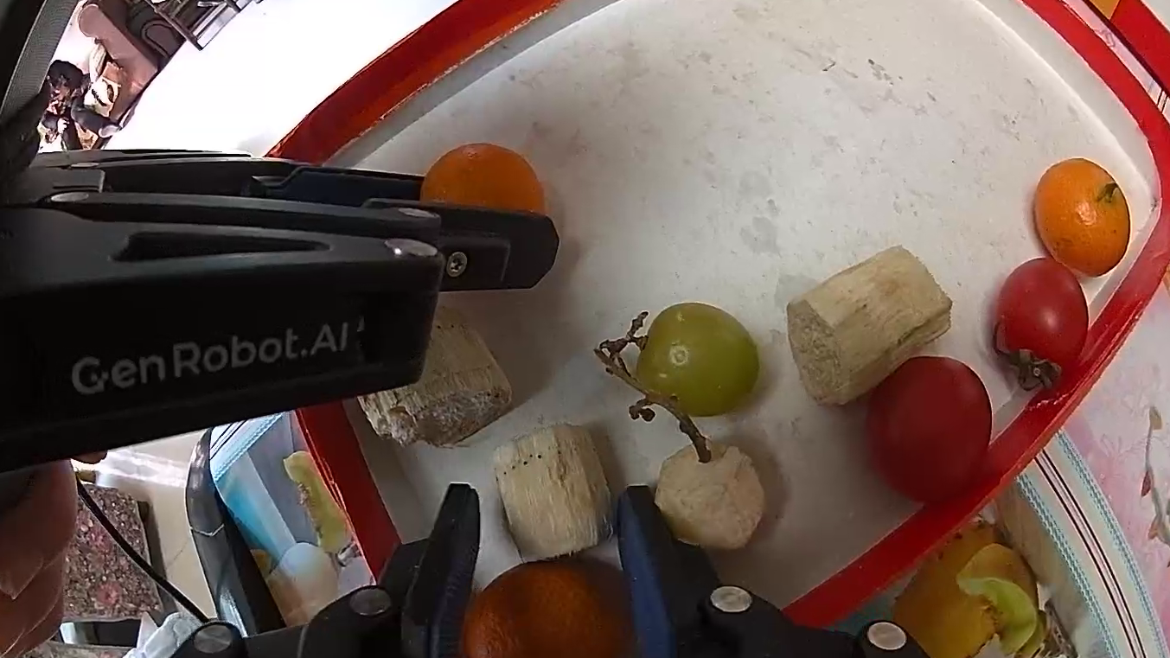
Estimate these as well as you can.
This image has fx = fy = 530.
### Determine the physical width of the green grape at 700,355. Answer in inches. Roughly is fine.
1 inch

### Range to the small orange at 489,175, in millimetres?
Estimated at 128 millimetres.

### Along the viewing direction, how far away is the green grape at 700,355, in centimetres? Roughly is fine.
I'd say 11 centimetres.

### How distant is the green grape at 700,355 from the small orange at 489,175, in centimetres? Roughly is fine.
approx 7 centimetres

